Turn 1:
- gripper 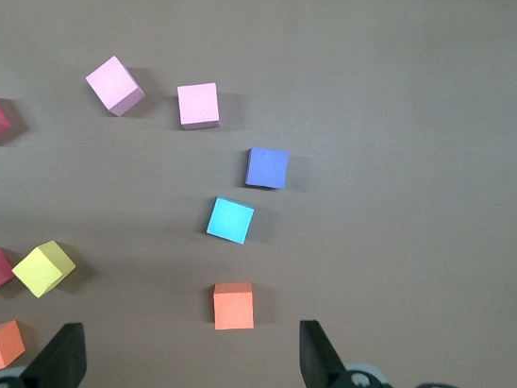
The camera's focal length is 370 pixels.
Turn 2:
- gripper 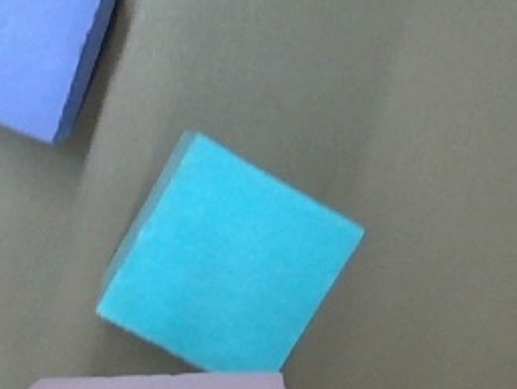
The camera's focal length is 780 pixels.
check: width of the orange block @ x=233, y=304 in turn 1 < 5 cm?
No.
